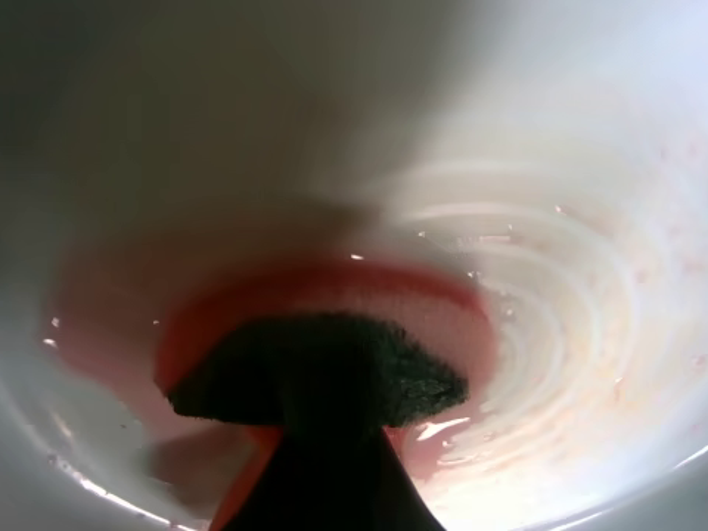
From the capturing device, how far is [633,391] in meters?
0.102

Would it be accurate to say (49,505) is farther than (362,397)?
Yes

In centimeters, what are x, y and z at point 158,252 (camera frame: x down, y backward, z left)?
(-0.2, -7.5, 3.1)

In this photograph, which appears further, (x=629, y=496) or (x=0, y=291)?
(x=629, y=496)

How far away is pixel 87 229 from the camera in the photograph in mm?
72

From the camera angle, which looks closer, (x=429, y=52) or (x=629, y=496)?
(x=429, y=52)

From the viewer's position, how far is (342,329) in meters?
0.080

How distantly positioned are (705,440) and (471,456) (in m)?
0.056

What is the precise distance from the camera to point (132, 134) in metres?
0.064

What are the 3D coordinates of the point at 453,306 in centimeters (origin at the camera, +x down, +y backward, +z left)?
(0.7, -8.4, -1.7)

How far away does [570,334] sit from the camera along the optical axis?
91 millimetres

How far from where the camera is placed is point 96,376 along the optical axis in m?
0.089

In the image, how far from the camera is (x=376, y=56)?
2.45 inches

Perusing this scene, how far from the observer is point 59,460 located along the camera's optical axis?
0.098 m

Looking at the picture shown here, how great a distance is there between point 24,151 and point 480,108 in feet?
0.208

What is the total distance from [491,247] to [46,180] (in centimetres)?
6.9

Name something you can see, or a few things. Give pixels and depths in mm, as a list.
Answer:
- wet plate (580, 295): 86 mm
- sponge (317, 366): 81 mm
